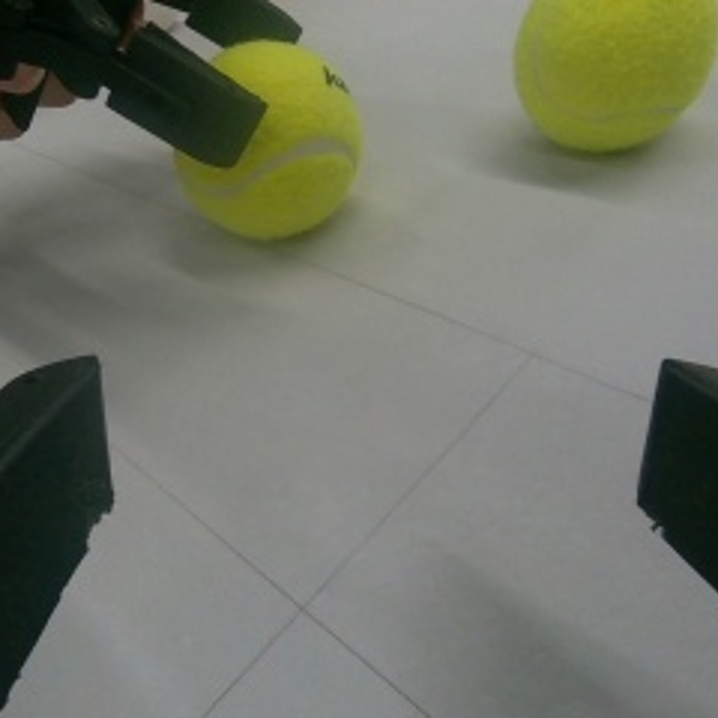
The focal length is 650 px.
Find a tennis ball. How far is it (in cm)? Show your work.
Pixel: (267, 198)
Opposite edges: (238, 234), (310, 51)
Apparent size = sqrt((310 - 238)^2 + (234 - 51)^2) = 197 px
Real size: about 6.4 cm
Depth = focal length * real size / apparent size = 650 * 6.4 / 197 = 21.1 cm
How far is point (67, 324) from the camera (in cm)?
23.0
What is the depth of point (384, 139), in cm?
28.8
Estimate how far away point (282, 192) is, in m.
0.211
